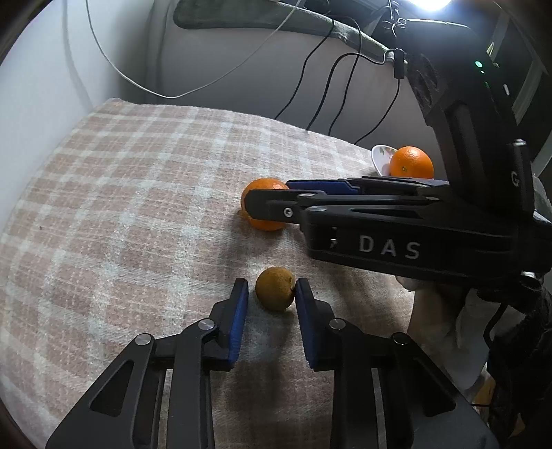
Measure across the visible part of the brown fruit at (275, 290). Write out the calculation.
Real size: about 2.6 cm
Edges: (275, 267), (275, 311)
Apparent size = 311 - 267 = 44 px
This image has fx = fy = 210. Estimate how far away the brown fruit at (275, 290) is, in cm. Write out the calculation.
Depth = focal length * real size / apparent size = 210 * 2.6 / 44 = 12.4 cm
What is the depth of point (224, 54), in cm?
28.9
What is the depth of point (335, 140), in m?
0.296
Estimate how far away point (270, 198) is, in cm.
12.3
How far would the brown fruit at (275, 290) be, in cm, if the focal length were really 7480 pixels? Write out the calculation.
Depth = focal length * real size / apparent size = 7480 * 2.6 / 44 = 442.0 cm
